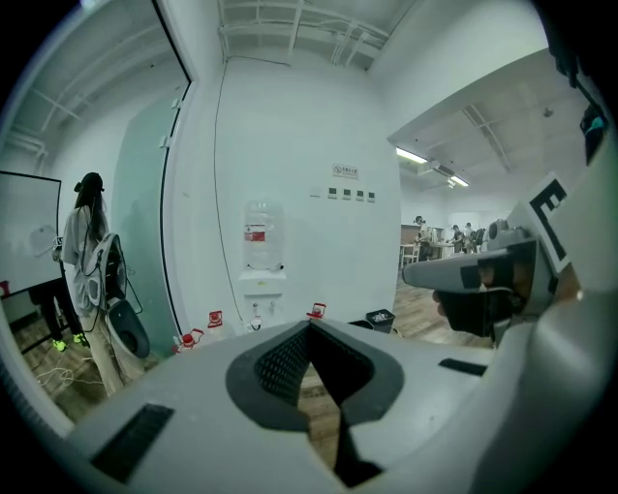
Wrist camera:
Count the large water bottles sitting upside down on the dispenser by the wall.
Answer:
One bottle
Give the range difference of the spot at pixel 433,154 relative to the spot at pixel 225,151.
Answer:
2070 millimeters
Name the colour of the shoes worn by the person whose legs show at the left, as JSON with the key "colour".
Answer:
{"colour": "neon yellow"}
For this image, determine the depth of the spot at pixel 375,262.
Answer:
1368 millimeters
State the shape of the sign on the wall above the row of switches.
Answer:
Rectangular
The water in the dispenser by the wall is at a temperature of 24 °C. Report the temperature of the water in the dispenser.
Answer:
24 °C
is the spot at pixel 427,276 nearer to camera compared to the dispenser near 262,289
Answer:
yes
